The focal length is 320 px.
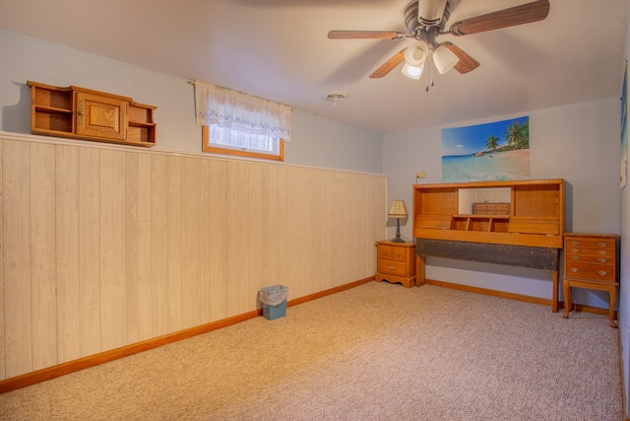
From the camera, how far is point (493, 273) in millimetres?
4246

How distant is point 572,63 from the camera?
2.60m

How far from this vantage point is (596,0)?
70.9 inches

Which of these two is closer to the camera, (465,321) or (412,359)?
(412,359)

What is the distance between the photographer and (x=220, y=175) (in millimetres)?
3096

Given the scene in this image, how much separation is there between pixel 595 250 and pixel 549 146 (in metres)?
1.34

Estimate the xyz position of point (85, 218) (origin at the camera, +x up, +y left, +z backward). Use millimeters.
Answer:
(-58, 1701, -2350)

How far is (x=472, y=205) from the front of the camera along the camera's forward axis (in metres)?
4.27

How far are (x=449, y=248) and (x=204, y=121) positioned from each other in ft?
11.1

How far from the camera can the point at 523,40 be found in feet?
7.39

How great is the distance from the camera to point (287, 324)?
317 centimetres

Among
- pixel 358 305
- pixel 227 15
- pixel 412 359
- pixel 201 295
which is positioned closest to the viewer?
pixel 227 15

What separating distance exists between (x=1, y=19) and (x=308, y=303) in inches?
140

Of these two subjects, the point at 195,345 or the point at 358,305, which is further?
the point at 358,305

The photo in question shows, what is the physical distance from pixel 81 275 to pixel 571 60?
4.13 metres

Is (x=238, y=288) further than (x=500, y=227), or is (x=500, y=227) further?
(x=500, y=227)

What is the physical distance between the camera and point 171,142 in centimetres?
293

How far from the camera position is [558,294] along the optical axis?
375 centimetres

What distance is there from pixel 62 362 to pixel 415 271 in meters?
4.10

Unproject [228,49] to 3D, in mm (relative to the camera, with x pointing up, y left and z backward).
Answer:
(1231, 661, -2436)

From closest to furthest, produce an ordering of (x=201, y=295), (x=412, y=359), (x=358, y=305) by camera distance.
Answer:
1. (x=412, y=359)
2. (x=201, y=295)
3. (x=358, y=305)

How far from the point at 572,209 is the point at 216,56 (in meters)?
4.13

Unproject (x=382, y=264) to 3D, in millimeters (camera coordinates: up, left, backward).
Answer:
(-833, -1038, -4887)
